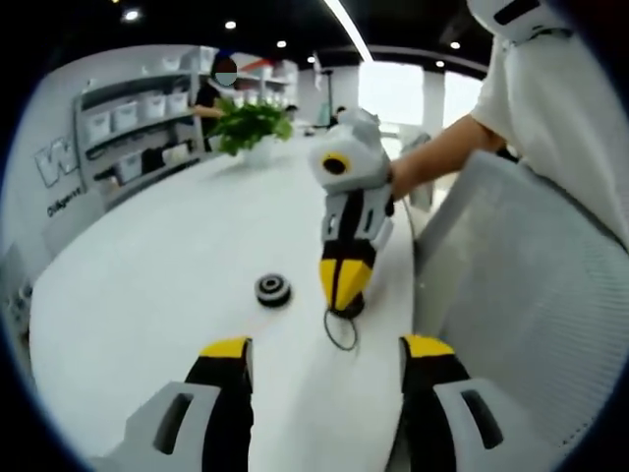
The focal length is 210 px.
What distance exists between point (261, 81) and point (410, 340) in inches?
148.58

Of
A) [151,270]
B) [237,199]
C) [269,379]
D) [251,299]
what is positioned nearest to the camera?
[269,379]

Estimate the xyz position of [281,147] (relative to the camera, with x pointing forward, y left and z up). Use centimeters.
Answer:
(124.8, 25.5, 61.6)

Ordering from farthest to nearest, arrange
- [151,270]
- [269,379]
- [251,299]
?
[151,270], [251,299], [269,379]

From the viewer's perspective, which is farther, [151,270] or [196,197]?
[196,197]

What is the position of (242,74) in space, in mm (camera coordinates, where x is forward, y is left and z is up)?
(2189, 1162, 2476)

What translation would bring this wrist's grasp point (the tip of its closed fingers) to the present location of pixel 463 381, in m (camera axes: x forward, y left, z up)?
(-0.062, -0.053, 0.004)

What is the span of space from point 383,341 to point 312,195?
0.400 metres

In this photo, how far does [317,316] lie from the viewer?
0.739 feet

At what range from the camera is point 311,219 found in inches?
16.11

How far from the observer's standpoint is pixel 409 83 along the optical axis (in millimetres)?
3604

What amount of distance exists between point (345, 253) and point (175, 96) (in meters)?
2.499

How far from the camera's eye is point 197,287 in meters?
0.258

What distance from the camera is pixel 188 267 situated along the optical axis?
0.292 metres

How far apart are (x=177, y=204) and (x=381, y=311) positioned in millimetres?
642

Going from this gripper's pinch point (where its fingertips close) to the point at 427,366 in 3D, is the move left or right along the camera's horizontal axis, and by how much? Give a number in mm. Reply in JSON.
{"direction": "right", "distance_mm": 43}

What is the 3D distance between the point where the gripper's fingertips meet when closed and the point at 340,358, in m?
0.087

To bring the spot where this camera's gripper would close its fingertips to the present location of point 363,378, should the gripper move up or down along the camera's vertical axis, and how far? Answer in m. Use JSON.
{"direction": "down", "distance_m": 0.069}

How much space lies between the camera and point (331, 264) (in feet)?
0.672

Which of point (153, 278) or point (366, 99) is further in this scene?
point (366, 99)

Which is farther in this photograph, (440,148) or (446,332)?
(440,148)

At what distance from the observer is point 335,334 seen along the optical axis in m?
0.204

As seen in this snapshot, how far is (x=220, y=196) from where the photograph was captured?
555mm

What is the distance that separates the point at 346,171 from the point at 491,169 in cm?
19.8

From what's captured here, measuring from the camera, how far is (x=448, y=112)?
362.7cm

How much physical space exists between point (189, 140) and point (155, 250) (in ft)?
9.038

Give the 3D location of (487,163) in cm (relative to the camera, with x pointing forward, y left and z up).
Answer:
(19.8, -22.3, 10.4)
